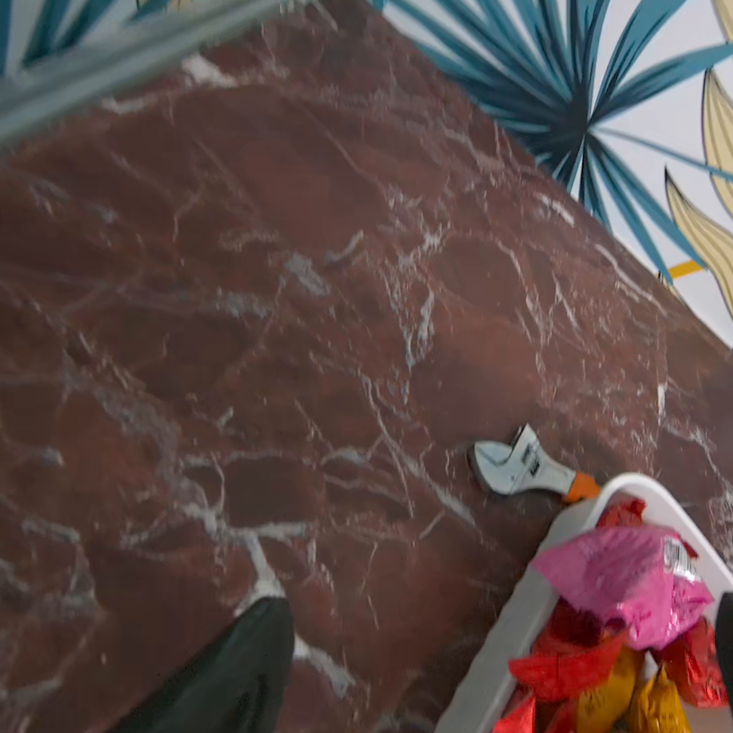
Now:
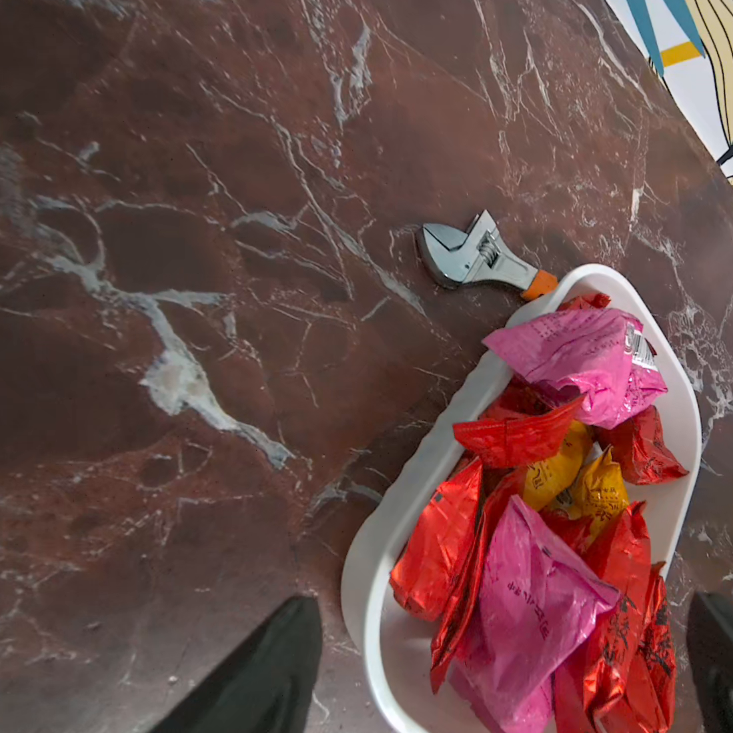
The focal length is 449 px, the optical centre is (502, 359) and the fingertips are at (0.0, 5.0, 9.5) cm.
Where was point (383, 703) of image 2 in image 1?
out of view
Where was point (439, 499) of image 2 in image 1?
out of view
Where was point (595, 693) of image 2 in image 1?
out of view
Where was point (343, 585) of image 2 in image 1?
out of view
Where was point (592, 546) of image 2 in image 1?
out of view
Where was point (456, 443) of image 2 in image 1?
[510, 675]
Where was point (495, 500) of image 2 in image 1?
out of view
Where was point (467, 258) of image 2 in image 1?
[512, 470]
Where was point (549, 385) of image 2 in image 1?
[595, 616]
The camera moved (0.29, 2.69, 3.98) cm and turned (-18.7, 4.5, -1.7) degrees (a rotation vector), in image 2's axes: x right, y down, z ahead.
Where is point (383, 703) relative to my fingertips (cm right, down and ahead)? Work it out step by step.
Same point in image 1: out of view, so can't triangulate
Estimated depth ≈ 15.9 cm
Right of the camera ≈ -4.2 cm
Down from the camera ≈ 11.4 cm
From the fingertips = (right, down, depth) − fingertips = (-4.2, 11.4, 15.9) − (0.0, 5.0, 9.5) = (-4.2, 6.4, 6.4) cm
Would the fingertips close on that exact spot? no
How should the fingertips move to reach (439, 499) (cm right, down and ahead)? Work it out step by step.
Same point in image 1: out of view, so can't triangulate
Estimated depth ≈ 17.4 cm
Right of the camera ≈ -2.5 cm
Down from the camera ≈ 5.1 cm
From the fingertips = (right, down, depth) − fingertips = (-2.5, 5.1, 17.4) − (0.0, 5.0, 9.5) = (-2.5, 0.1, 7.9) cm
Would the fingertips close on that exact spot? no
